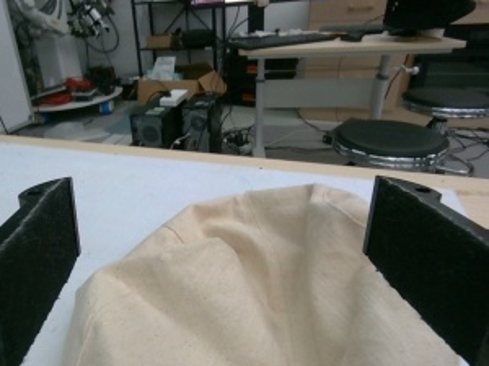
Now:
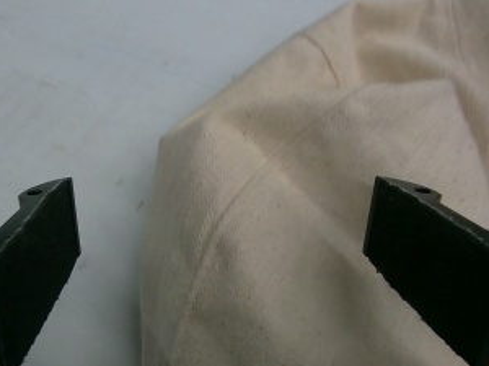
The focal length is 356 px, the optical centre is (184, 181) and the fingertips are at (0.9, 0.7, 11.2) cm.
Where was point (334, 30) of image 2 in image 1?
[182, 220]
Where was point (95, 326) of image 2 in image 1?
out of view
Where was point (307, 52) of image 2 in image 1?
[166, 234]
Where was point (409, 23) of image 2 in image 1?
[228, 211]
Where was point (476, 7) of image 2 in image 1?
[255, 200]
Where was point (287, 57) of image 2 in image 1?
[155, 239]
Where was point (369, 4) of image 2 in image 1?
[201, 204]
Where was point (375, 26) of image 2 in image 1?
[209, 216]
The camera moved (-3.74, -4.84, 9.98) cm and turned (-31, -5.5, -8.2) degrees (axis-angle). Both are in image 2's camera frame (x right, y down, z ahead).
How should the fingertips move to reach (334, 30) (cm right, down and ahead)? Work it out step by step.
Match in image 1: (182, 220)
Lens distortion: small
With the camera's turn undone = (182, 220) rotated by (31, 5.5, 8.2) degrees = (227, 19)
Disparity in x = 227 - 334 = -107 px
Pixels from centre = 227 - 184 = 43 px
Depth = (focal length × move right - pixels from centre × move ahead) / disparity = (356 × (-3.74) - 43 × 9.98) / (-107) = (-1331.44 - 429.14) / (-107) = -1760.58 / (-107) = 16.5 cm
Right of the camera ≈ 7.0 cm
Down from the camera ≈ -7.1 cm
From the fingertips = (right, down, depth) - fingertips = (7.0, -7.1, 16.5) - (0.9, 0.7, 11.2) = (6.1, -7.8, 5.3) cm
Is that point where the fingertips would close? no
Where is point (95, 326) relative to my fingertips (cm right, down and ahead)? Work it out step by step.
Match in image 1: out of view, so can't triangulate
Estimated depth ≈ 12.1 cm
Right of the camera = (x - centre x) × depth / focal length = (95 - 184) × 12.1 / 356 = -3.0 cm
Down from the camera = (y - centre y) × depth / focal length = (326 - 181) × 12.1 / 356 = 4.9 cm
From the fingertips = (right, down, depth) - fingertips = (-3.0, 4.9, 12.1) - (0.9, 0.7, 11.2) = (-3.9, 4.2, 0.9) cm
Is that point where the fingertips would close? no
